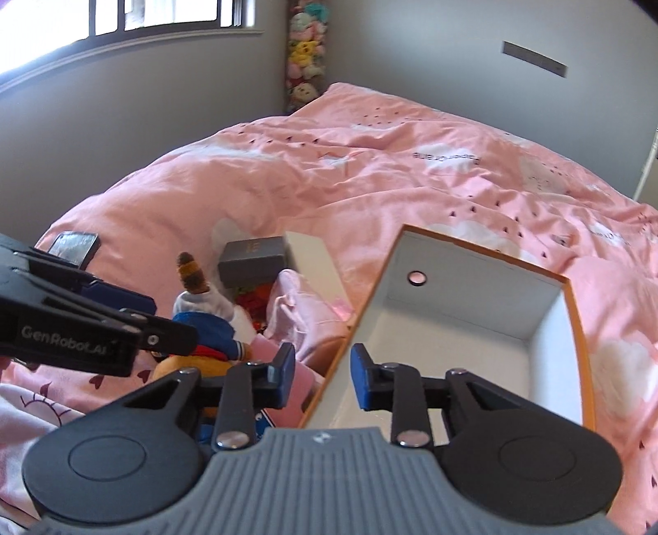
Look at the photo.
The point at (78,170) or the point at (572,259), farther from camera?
It's the point at (78,170).
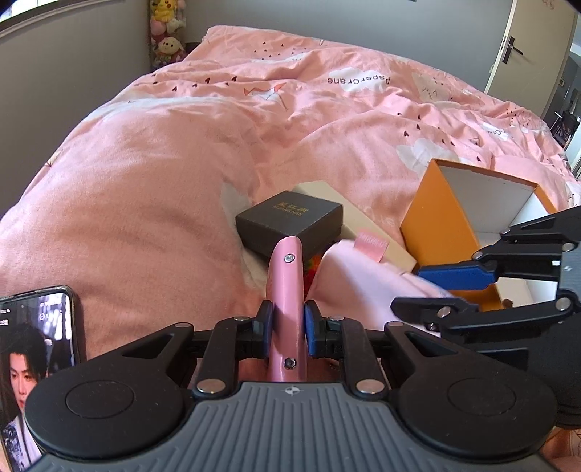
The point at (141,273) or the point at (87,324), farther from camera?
It's the point at (141,273).
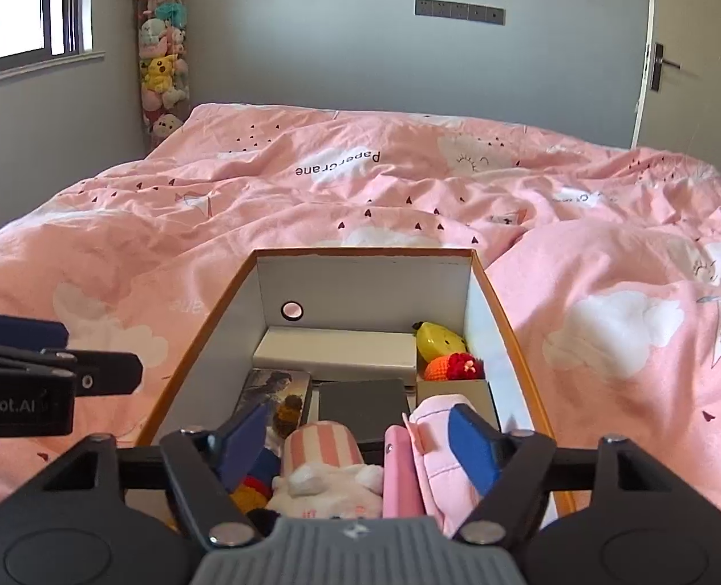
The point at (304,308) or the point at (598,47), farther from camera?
It's the point at (598,47).
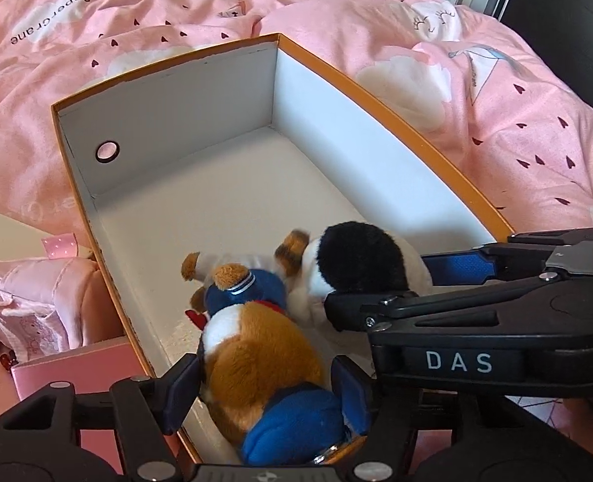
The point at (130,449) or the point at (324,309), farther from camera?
It's the point at (324,309).
